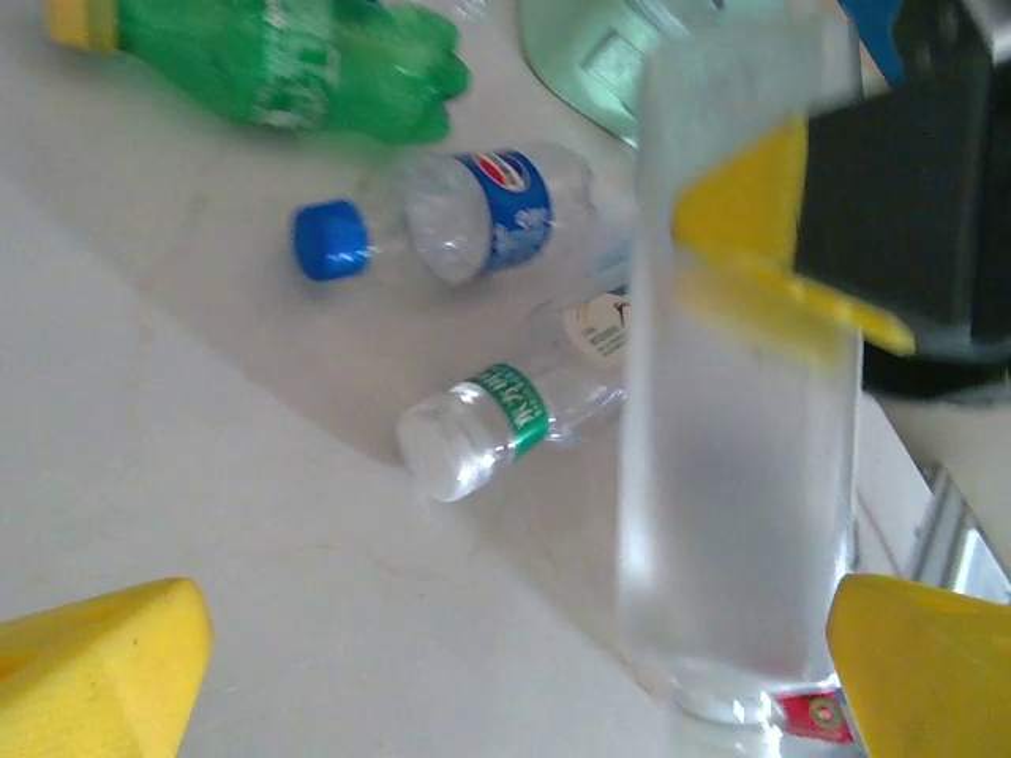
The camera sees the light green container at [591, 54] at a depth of 16 inches.
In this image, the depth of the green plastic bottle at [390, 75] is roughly 11 inches.
